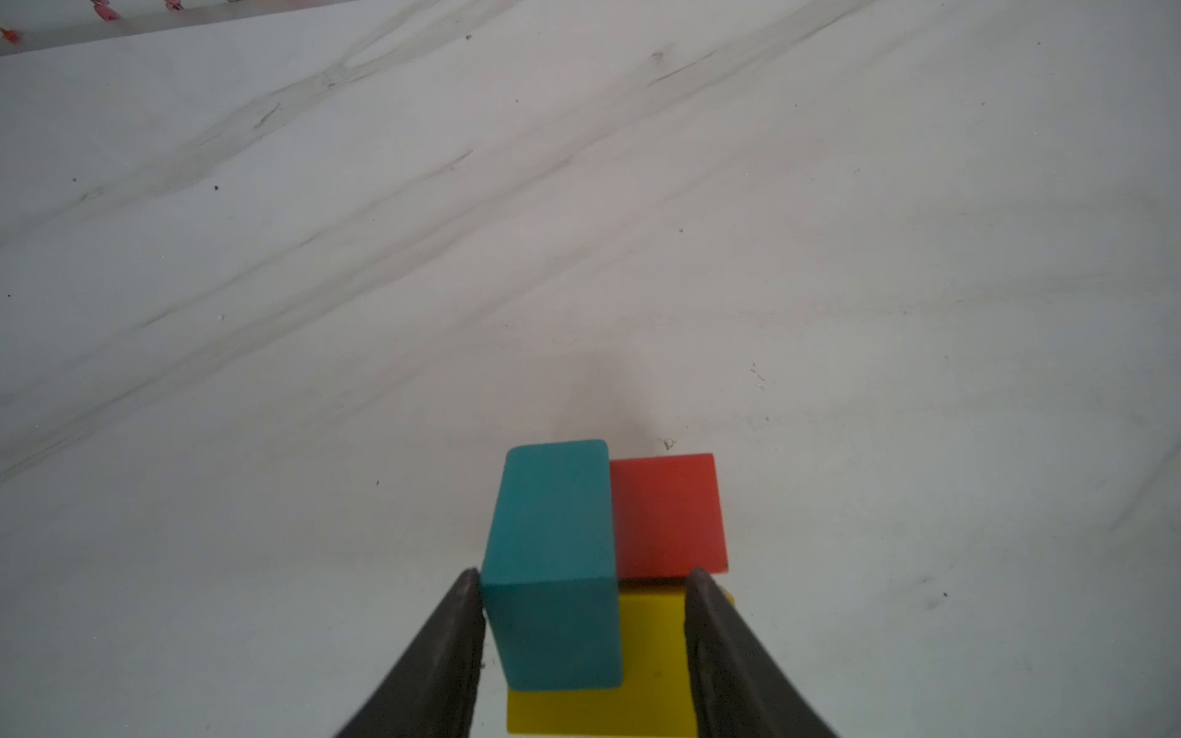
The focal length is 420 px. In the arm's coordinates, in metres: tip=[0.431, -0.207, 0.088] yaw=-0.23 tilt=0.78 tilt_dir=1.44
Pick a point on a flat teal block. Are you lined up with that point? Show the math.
Flat teal block: pixel (549, 531)
Going straight down, the gripper lands at: (581, 598)
Gap right in the picture ≈ -0.008 m
Gap up in the picture ≈ 0.013 m
Picture right, in the arm's axes = (cos(yaw), sin(yaw)) = (cos(-0.23), sin(-0.23)) = (0.974, -0.228)
Picture up, in the arm's axes = (-sin(yaw), cos(yaw)) = (0.228, 0.974)
Move = gap right × picture right + gap up × picture up = -0.008 × (0.974, -0.228) + 0.013 × (0.228, 0.974) = (-0.005, 0.014) m
New position = tip + move = (0.431, -0.207) + (-0.005, 0.014) = (0.426, -0.193) m
Distance to move = √((-0.005)² + 0.014²) = 0.015 m
Lined up (within 0.02 m)? 0.015 < 0.02, so yes
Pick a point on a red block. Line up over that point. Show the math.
Red block: pixel (668, 517)
Going straight down, the gripper lands at: (581, 598)
Gap right in the picture ≈ 0.022 m
Gap up in the picture ≈ 0.015 m
Picture right, in the arm's axes = (cos(yaw), sin(yaw)) = (cos(-0.23), sin(-0.23)) = (0.974, -0.228)
Picture up, in the arm's axes = (-sin(yaw), cos(yaw)) = (0.228, 0.974)
Move = gap right × picture right + gap up × picture up = 0.022 × (0.974, -0.228) + 0.015 × (0.228, 0.974) = (0.025, 0.010) m
New position = tip + move = (0.431, -0.207) + (0.025, 0.010) = (0.456, -0.197) m
Distance to move = √(0.025² + 0.010²) = 0.027 m
Lined up to begin with (within 0.02 m)? 0.027 ≥ 0.02, so no
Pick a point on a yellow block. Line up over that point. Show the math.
Yellow block: pixel (644, 638)
Going straight down, the gripper lands at: (581, 598)
Gap right in the picture ≈ 0.014 m
Gap up in the picture ≈ -0.013 m
Picture right, in the arm's axes = (cos(yaw), sin(yaw)) = (cos(-0.23), sin(-0.23)) = (0.974, -0.228)
Picture up, in the arm's axes = (-sin(yaw), cos(yaw)) = (0.228, 0.974)
Move = gap right × picture right + gap up × picture up = 0.014 × (0.974, -0.228) + (-0.013) × (0.228, 0.974) = (0.011, -0.016) m
New position = tip + move = (0.431, -0.207) + (0.011, -0.016) = (0.442, -0.223) m
Distance to move = √(0.011² + (-0.016)²) = 0.019 m
Lined up to begin with (within 0.02 m)? 0.019 < 0.02, so yes
